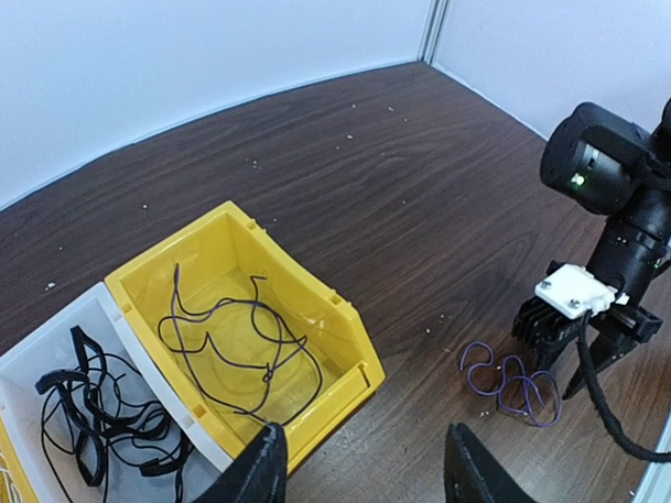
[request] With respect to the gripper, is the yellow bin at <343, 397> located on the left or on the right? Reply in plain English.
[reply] Measured against the claw, the yellow bin at <343, 397> lies left.
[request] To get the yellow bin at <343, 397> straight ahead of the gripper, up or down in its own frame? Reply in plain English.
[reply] In the gripper's own frame, pointing straight at the yellow bin at <343, 397> requires the gripper to move down.
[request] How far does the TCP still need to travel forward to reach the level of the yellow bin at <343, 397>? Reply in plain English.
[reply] The forward distance from the fingertips along the approach axis to the yellow bin at <343, 397> is 11.6 cm.
